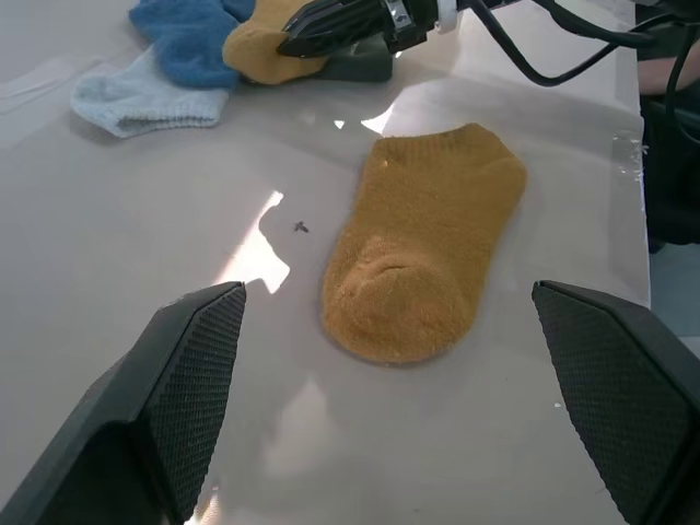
will need to grip the loose yellow sock at 420,252, how wide is it
Options: 2 centimeters | 4 centimeters | 8 centimeters
8 centimeters
Work out how far the loose yellow sock at 420,252 is from the camera's viewpoint.
Options: 88 centimeters | 21 centimeters | 34 centimeters | 55 centimeters
21 centimeters
